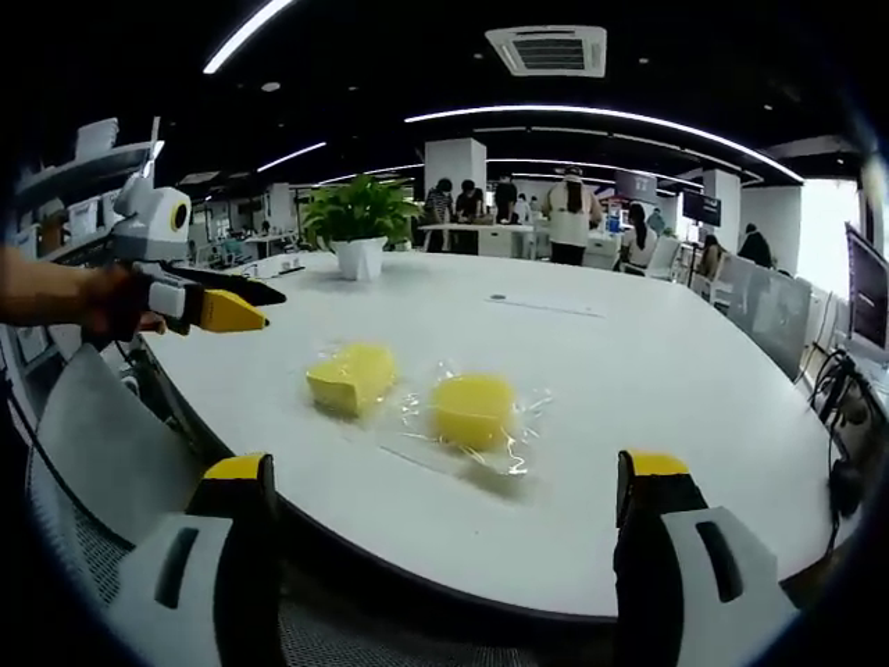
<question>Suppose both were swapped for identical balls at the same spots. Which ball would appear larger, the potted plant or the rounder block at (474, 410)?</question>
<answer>The rounder block</answer>
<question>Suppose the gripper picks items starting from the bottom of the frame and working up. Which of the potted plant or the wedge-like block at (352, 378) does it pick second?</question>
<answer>The potted plant</answer>
